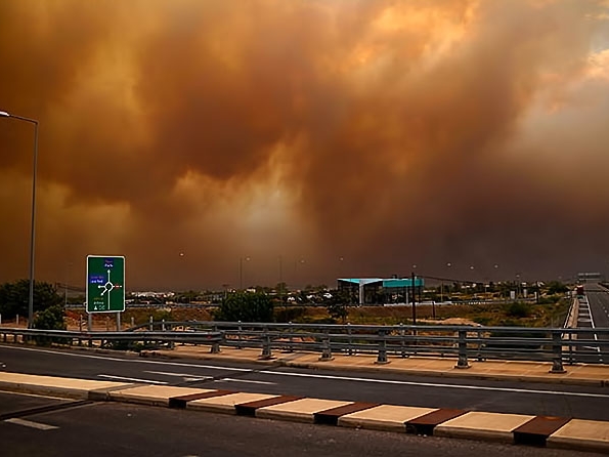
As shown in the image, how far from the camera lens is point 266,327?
22872 millimetres

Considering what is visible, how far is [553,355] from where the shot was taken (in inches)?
674

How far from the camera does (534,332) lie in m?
17.5

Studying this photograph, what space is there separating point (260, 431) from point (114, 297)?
69.6 ft

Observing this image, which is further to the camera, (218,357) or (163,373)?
(218,357)

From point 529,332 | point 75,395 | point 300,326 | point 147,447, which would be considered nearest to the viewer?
point 147,447

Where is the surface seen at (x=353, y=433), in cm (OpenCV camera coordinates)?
(77, 320, 1051)

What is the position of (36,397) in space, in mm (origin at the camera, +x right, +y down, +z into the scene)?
(-5885, 3698, 14950)

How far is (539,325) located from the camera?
6250 cm

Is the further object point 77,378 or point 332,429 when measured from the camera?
point 77,378

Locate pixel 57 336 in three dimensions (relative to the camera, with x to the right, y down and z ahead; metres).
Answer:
(-10.97, 4.81, 30.28)

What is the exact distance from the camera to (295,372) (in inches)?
764

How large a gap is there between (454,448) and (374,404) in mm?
3763

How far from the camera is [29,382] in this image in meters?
16.4

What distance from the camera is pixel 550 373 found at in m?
16.9

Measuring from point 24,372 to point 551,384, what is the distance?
14377 mm

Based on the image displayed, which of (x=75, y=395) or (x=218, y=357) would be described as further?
(x=218, y=357)

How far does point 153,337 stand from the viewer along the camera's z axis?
25629 millimetres

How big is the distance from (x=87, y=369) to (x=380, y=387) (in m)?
9.82

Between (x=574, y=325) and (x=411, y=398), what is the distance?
51.2 metres

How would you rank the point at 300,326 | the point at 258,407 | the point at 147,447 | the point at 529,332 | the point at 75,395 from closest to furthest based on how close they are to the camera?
1. the point at 147,447
2. the point at 258,407
3. the point at 75,395
4. the point at 529,332
5. the point at 300,326

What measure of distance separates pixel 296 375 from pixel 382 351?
3.05 meters

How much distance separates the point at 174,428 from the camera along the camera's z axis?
1103 centimetres
